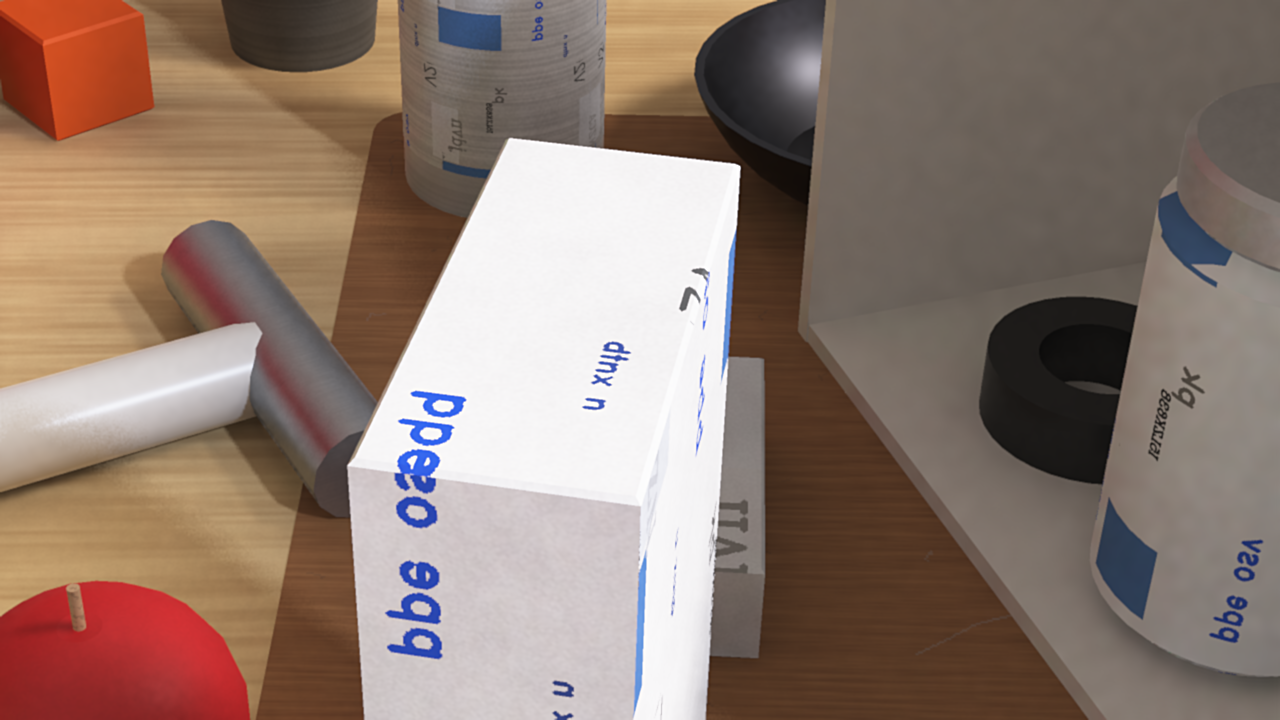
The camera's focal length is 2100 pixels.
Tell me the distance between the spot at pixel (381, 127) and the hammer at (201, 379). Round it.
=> 18 cm
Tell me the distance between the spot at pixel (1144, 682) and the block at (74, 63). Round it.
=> 39 cm
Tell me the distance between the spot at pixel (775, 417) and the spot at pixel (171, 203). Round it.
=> 21 cm
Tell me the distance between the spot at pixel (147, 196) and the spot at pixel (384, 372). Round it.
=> 12 cm
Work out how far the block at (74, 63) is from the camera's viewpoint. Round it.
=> 67 cm
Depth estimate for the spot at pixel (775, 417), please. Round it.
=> 57 cm
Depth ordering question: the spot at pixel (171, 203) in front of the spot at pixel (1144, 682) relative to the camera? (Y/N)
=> N
